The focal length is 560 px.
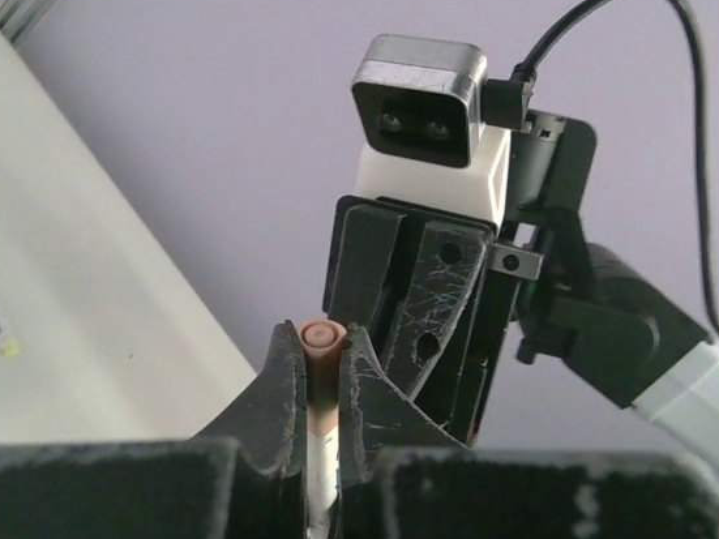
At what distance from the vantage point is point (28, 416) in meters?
0.37

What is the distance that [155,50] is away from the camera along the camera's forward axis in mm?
714

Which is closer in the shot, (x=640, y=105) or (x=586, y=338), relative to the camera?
(x=586, y=338)

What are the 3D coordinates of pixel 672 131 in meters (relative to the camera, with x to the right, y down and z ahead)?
(0.331, -0.147, 0.608)

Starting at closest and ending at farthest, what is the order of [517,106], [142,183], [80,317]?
[517,106] < [80,317] < [142,183]

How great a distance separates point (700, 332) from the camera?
0.28 m

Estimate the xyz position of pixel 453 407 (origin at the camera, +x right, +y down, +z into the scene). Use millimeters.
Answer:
(33, 48, 197)

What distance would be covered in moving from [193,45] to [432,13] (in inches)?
11.79

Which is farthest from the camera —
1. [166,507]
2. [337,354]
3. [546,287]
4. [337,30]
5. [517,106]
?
[337,30]

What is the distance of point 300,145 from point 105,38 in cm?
30.8

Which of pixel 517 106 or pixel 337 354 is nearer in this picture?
pixel 337 354

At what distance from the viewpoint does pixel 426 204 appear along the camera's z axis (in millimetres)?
219

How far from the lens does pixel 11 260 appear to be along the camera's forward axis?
1.465 feet

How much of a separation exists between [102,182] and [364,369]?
609mm

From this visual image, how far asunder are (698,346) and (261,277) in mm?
532

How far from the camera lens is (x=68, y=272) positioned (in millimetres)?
495

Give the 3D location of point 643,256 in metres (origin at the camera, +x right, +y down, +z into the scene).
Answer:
(0.311, -0.014, 0.627)

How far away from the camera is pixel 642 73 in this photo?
0.61m

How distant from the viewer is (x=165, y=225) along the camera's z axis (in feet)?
2.42

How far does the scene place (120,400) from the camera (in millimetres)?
454

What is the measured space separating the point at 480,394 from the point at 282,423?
13.7 cm

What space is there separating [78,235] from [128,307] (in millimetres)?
87
